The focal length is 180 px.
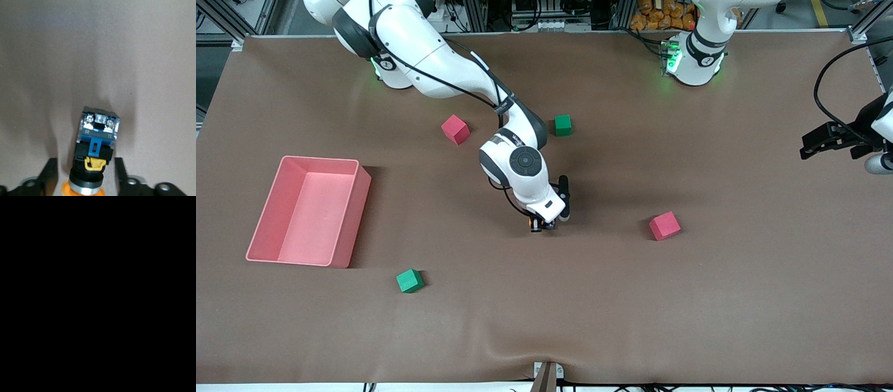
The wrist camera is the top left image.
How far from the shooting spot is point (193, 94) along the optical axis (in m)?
0.166

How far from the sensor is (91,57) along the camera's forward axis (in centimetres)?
15.6

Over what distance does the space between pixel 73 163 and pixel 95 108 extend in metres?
0.051

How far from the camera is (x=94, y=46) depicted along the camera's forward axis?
15.6 cm

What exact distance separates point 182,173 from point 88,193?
99 millimetres

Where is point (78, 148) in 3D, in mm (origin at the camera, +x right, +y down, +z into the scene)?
(-15, 38, 134)

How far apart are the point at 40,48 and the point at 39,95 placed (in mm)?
41

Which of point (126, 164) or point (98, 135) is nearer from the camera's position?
point (98, 135)

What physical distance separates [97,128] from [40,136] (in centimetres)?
5.9

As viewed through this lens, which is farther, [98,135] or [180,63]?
[180,63]

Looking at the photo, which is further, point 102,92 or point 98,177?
point 102,92

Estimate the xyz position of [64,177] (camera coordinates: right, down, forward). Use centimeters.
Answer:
(-3.1, 7.4, 16.4)

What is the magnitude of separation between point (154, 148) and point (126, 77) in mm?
73

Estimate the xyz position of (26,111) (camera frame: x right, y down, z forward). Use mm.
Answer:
(-64, 12, 158)

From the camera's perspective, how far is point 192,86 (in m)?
0.165

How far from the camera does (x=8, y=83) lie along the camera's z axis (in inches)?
6.08

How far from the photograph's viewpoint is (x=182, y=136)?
0.556ft

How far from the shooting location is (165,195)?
0.097m

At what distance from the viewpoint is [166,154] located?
0.559 feet

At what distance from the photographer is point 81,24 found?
0.153 meters

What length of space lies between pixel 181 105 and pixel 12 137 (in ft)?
0.523
